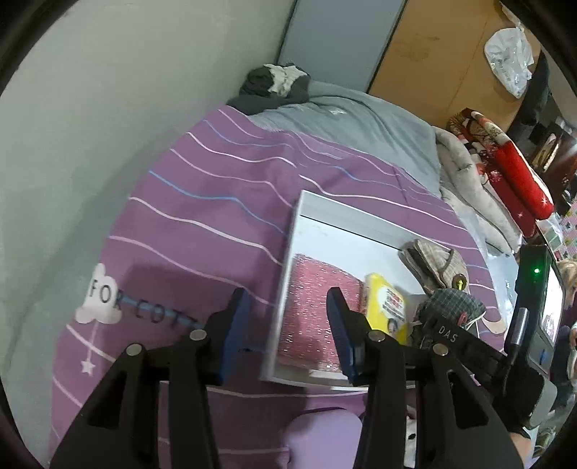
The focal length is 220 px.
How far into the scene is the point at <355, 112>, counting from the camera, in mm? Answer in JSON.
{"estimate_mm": 575}
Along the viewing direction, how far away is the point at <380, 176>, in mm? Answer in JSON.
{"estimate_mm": 338}
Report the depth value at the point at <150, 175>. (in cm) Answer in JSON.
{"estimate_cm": 19.0}
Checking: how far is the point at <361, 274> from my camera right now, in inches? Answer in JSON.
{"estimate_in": 9.6}
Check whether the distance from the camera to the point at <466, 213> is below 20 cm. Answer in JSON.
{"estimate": false}
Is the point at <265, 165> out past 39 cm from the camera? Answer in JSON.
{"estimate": false}
